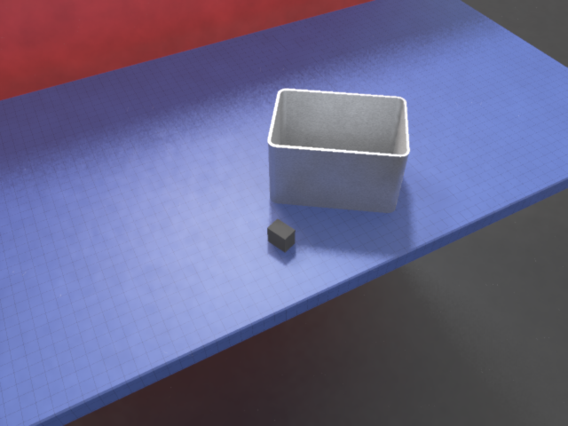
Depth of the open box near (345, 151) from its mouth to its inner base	4.0 in
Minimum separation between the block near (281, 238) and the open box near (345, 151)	2.0 in
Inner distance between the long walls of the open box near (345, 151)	4.6 in
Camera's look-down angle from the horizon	49 degrees
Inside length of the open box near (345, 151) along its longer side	6.7 in
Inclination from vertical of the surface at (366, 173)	0 degrees
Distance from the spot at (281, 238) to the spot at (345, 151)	5.2 in
